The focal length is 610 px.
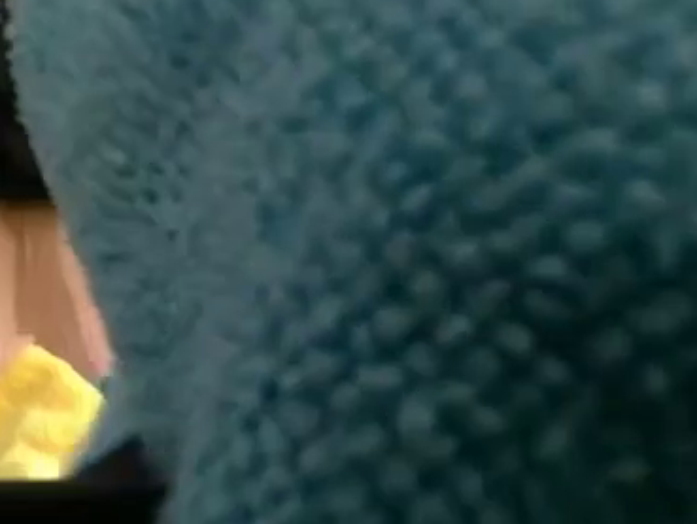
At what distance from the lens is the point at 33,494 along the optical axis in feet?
0.108

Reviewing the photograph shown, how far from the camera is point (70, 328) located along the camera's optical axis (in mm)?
435

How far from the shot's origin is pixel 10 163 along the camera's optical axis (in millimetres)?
566

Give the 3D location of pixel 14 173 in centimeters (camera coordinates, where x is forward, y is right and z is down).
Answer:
(57.2, -33.2, -8.8)

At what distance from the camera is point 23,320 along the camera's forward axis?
428mm

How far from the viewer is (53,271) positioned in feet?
1.612

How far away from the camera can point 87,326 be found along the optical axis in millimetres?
443

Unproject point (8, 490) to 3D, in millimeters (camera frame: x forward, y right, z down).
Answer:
(34, -20, 13)

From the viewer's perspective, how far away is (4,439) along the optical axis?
0.277 m

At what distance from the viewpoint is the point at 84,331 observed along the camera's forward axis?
43.6 cm

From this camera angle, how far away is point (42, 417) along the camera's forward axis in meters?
0.288
